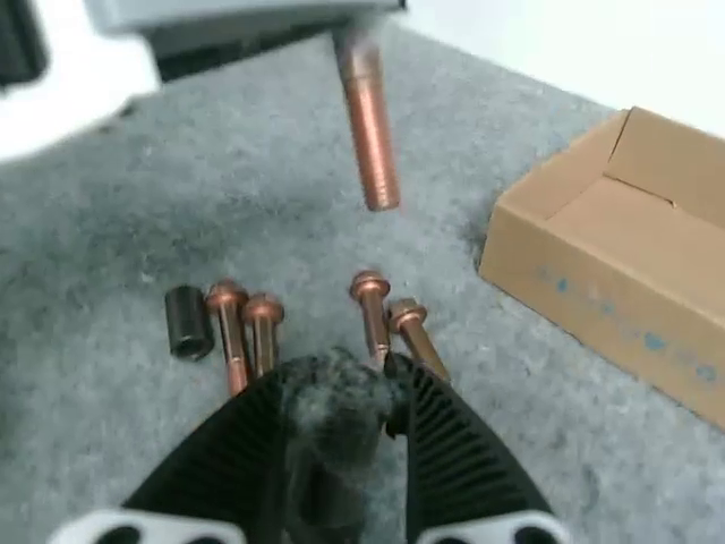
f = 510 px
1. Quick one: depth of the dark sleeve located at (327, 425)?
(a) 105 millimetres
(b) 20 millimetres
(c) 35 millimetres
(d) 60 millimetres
a
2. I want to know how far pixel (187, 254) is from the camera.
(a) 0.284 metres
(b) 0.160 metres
a
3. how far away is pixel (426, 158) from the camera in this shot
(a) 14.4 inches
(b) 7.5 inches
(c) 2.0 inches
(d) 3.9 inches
a
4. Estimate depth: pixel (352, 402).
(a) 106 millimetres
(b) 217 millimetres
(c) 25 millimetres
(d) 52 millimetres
a
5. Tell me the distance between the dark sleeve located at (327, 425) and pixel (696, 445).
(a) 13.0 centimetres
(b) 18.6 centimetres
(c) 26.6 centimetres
b
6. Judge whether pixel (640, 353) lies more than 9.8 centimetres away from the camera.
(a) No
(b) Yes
b
